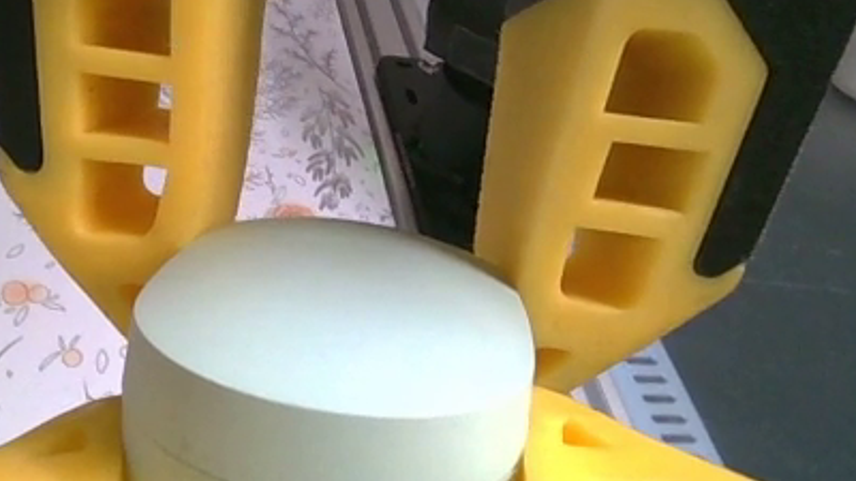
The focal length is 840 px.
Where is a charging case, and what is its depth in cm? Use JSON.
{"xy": [330, 428], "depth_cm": 6.4}
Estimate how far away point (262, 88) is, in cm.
52.2
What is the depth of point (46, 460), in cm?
7.5
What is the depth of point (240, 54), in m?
0.11
